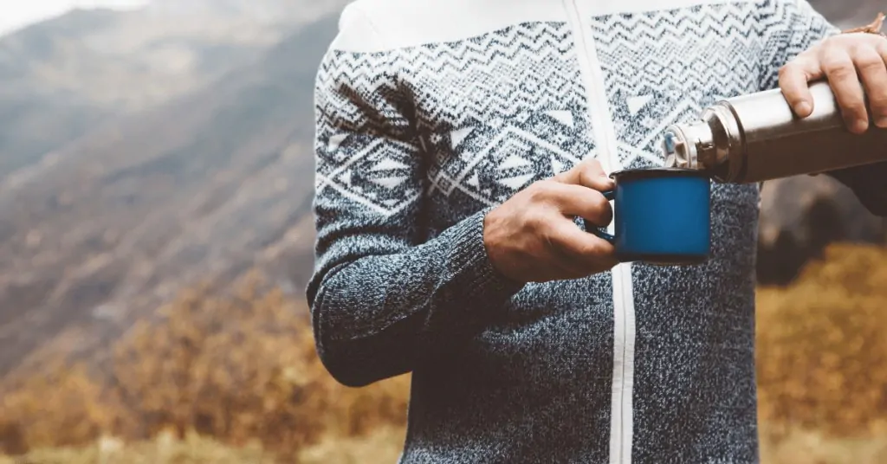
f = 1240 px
Please tell me the depth of the blue enamel mug @ x=660, y=215 as seen from the camera. Round it. Tell me briefly. Looks like 105 cm.
Based on this photo, what's the distance between the point at x=591, y=345 and the blue enamel mug @ x=660, y=215? Round it. Tell me briefly. Approximately 32 cm.
How far does the point at x=416, y=82 sit from the point at x=591, y=69? Round it. Answer in a sentence. I'd say 20 cm.
